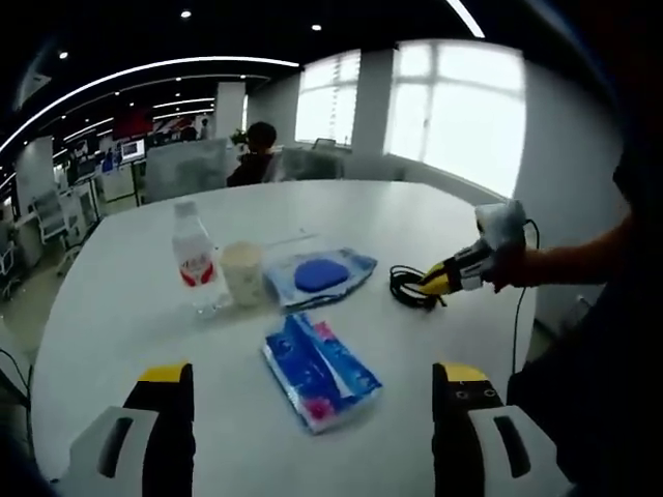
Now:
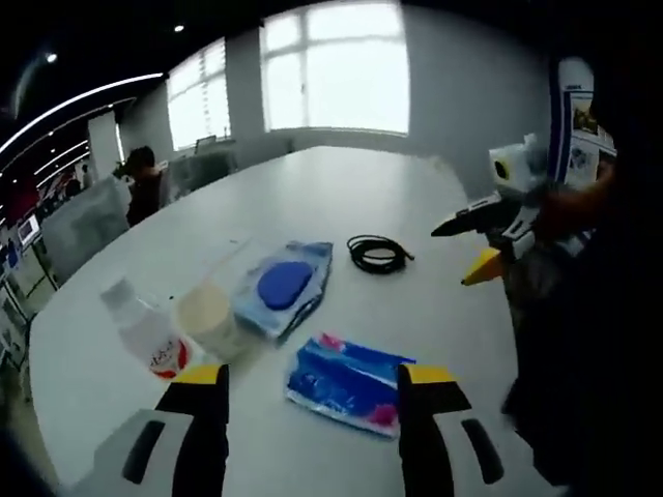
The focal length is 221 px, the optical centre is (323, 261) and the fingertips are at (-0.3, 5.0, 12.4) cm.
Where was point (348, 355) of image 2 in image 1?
[327, 345]
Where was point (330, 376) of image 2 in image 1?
[302, 352]
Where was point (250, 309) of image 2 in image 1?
[280, 278]
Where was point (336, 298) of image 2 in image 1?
[355, 304]
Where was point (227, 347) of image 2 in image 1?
[245, 293]
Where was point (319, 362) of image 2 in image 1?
[299, 335]
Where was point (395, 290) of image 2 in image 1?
[409, 322]
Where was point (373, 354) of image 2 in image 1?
[349, 357]
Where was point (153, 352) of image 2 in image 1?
[188, 259]
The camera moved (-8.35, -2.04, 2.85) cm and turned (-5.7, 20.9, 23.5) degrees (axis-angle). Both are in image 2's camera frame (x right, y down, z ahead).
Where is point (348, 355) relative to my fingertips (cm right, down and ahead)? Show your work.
In image 1: (327, 345)
Lens distortion: small
Without the rotation = (327, 345) rotated by (5.7, -20.9, -23.5) degrees = (277, 331)
Parallax in x = 277 − 348 = -71 px
Pixels from centre = 277 − 323 = -46 px
Depth = (focal length × move right − pixels from centre × move ahead) / parallax = (221 × (-8.35) − (-46) × 2.85) / (-71) = (-1845.35 − (-131.1)) / (-71) = -1714.25 / (-71) = 24.1 cm
Right of the camera ≈ 2.9 cm
Down from the camera ≈ 11.0 cm
From the fingertips = (right, down, depth) − fingertips = (2.9, 11.0, 24.1) − (-0.3, 5.0, 12.4) = (3.2, 6.0, 11.7) cm
Would closing now pinch that exact spot? no
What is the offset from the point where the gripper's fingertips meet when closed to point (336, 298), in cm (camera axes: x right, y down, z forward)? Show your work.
In image 1: (355, 304)
Lens distortion: small
Without the rotation = (355, 304) rotated by (5.7, -20.9, -23.5) degrees = (286, 282)
Parallax in x = 286 − 336 = -50 px
Pixels from centre = 286 − 323 = -37 px
Depth = (focal length × move right − pixels from centre × move ahead) / parallax = (221 × (-8.35) − (-37) × 2.85) / (-50) = (-1845.35 − (-105.45)) / (-50) = -1739.9 / (-50) = 34.8 cm
Right of the camera = (x − centre x) × depth / focal length = (336 − 323) × 34.8 / 221 = 2.0 cm
Down from the camera = (y − centre y) × depth / focal length = (298 − 261) × 34.8 / 221 = 5.8 cm
From the fingertips = (right, down, depth) − fingertips = (2.0, 5.8, 34.8) − (-0.3, 5.0, 12.4) = (2.3, 0.8, 22.4) cm
Would closing now pinch that exact spot? no
